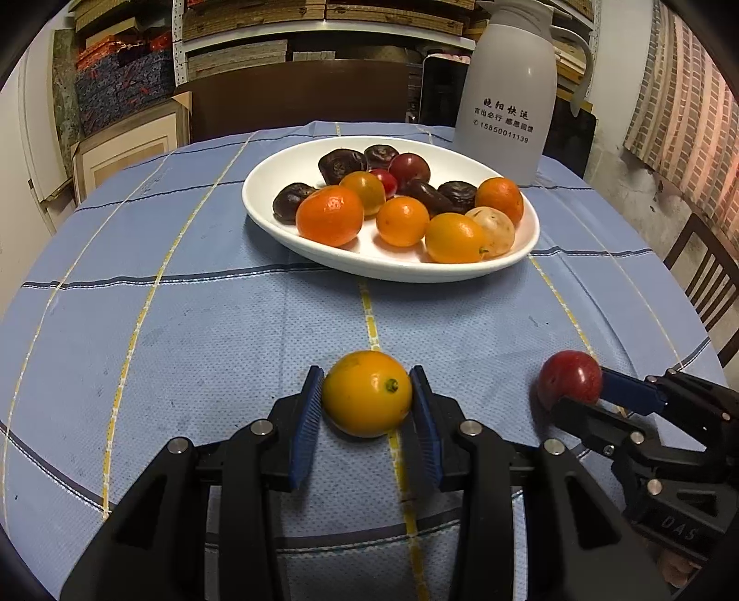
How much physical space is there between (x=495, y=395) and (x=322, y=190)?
0.528 ft

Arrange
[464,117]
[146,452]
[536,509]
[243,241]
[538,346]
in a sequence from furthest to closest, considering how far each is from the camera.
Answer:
[464,117]
[243,241]
[538,346]
[146,452]
[536,509]

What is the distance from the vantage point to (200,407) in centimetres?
12.1

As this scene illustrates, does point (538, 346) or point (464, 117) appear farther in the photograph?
point (464, 117)

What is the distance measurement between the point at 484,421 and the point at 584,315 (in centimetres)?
14.0

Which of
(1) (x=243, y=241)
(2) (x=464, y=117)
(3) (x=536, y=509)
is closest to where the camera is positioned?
(3) (x=536, y=509)

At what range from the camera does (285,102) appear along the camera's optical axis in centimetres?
81.5

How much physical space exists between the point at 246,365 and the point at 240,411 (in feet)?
0.085

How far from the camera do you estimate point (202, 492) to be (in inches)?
2.35

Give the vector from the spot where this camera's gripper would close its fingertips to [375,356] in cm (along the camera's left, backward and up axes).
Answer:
(-0.4, 2.0, 1.4)

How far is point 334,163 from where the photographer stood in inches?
9.16

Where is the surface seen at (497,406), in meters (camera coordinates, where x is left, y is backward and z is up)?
(-0.070, -0.131, -0.054)

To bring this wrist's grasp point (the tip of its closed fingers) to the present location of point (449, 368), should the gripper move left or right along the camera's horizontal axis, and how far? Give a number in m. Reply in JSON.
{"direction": "right", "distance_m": 0.046}

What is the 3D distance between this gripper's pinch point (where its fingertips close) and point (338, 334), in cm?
3.6

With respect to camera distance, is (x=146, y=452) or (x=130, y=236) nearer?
(x=146, y=452)

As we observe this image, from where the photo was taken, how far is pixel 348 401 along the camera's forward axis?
0.329ft

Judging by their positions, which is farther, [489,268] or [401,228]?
[401,228]

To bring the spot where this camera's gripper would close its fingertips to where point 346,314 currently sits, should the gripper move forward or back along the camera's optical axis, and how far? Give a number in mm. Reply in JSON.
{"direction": "forward", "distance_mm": 36}

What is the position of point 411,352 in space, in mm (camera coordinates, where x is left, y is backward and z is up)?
(-25, -152, -26)

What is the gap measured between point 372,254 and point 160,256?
182mm

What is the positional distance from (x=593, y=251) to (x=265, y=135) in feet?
1.718

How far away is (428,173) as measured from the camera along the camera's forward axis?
9.82 inches

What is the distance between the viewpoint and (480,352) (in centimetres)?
15.4

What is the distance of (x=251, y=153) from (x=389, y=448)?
0.413 m

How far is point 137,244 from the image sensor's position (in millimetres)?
207

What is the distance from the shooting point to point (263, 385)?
133 millimetres

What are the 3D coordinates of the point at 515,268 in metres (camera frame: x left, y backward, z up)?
(-0.125, -0.211, 0.030)
